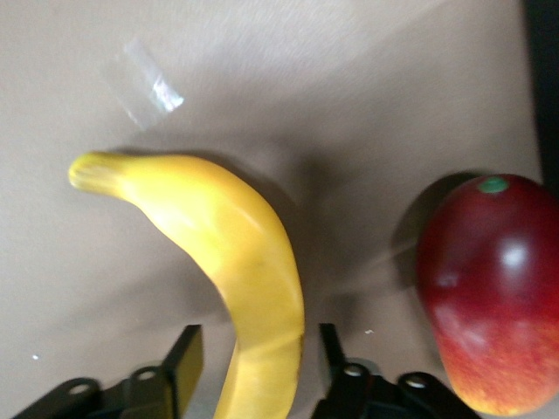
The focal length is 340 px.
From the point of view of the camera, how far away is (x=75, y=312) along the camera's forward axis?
0.177m

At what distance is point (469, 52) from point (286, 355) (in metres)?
0.149

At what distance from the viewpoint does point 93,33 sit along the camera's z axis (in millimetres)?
131

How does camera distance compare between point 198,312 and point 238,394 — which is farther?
point 198,312

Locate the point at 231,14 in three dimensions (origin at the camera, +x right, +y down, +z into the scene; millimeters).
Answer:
(-20, -77, 130)

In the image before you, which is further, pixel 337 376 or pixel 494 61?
pixel 494 61

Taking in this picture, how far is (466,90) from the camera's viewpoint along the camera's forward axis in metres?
0.143

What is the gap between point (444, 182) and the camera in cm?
15.8

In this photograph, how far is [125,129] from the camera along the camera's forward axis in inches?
5.69

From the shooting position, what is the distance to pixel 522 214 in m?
0.117

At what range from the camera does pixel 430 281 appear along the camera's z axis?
5.35 inches

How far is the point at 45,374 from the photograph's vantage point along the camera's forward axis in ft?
0.627

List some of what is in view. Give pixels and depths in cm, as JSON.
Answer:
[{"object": "banana", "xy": [230, 262], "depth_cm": 13.1}]

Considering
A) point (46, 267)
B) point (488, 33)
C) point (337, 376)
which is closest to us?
point (337, 376)

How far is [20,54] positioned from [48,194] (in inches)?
2.28

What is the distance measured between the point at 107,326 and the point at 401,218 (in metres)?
0.163

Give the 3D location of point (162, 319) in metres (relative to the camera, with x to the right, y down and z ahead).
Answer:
(-0.064, 0.057, 0.180)

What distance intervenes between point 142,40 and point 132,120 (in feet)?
0.105
